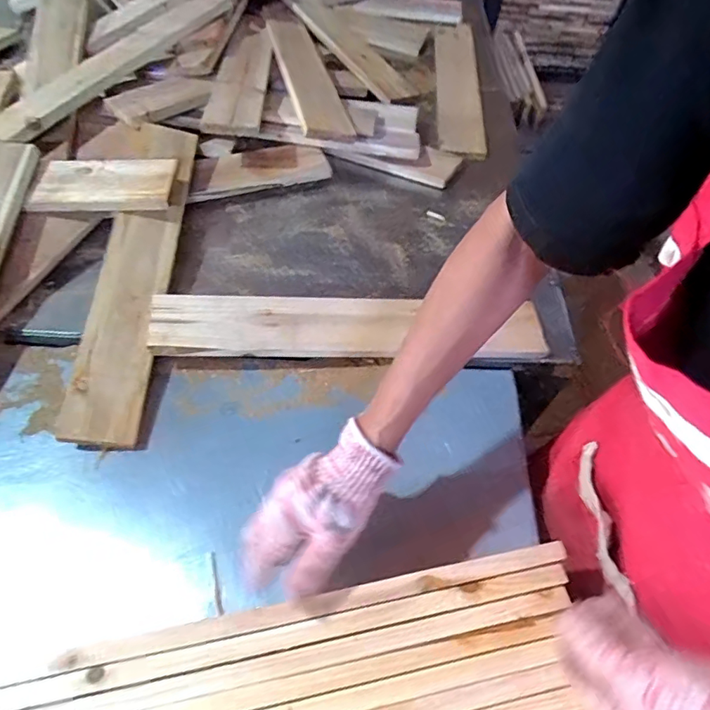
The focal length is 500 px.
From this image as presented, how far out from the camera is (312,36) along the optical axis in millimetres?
1002

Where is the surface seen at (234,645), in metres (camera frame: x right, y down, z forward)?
(-0.096, 0.232, 0.403)

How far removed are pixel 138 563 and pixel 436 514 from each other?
31.0cm

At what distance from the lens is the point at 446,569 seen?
17.36 inches

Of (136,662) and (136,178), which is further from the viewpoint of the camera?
(136,178)

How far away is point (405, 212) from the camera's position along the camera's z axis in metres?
0.794

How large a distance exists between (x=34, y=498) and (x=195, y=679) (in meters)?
0.277

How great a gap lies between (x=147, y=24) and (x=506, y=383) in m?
0.859

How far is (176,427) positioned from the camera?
22.90 inches

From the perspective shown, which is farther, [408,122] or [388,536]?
[408,122]

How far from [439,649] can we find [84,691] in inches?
10.84

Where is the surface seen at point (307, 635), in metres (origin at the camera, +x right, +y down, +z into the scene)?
(-0.038, 0.227, 0.409)

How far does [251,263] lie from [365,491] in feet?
1.380

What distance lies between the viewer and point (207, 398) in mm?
605

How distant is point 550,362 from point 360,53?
2.575ft

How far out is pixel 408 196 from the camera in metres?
0.825

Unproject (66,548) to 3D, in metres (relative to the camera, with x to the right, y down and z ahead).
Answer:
(-0.292, 0.196, 0.511)

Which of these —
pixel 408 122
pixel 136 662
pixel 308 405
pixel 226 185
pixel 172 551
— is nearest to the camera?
pixel 136 662

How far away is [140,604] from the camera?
483 mm

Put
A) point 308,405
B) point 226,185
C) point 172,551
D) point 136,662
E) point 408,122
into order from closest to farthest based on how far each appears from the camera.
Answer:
point 136,662 < point 172,551 < point 308,405 < point 226,185 < point 408,122

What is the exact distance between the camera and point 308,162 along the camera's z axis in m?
0.820

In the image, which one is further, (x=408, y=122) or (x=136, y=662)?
(x=408, y=122)

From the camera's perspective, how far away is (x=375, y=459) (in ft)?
1.353
